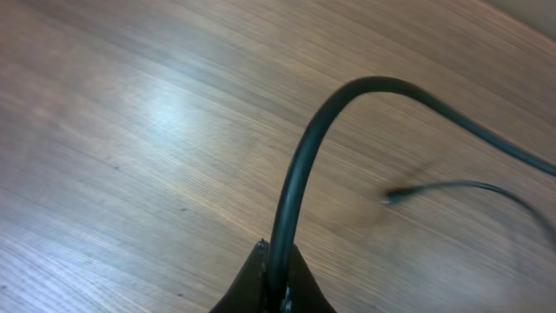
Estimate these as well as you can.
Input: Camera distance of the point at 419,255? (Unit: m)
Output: 0.323
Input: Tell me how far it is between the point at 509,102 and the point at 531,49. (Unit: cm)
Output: 7.2
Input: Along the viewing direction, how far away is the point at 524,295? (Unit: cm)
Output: 32.7
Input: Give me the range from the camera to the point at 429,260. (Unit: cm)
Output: 32.3
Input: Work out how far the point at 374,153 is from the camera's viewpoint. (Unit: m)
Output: 0.326
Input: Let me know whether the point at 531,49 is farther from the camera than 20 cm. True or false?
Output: True.
